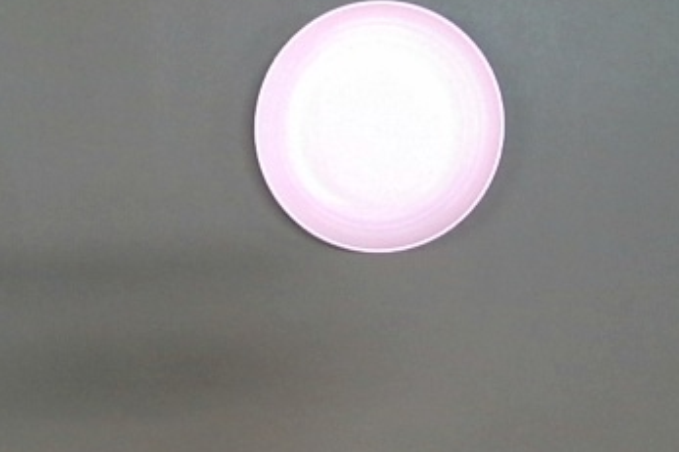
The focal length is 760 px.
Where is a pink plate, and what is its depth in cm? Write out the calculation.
Pixel: (380, 114)
Opposite edges: (379, 0), (379, 251)
Size in pixels = 251 - 0 = 251 px
Actual size ≈ 19.6 cm
Depth = focal length * actual size / size in pixels = 760 * 19.6 / 251 = 59.3 cm
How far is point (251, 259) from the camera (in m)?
0.638
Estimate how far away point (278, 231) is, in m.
0.633
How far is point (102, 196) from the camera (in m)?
0.631
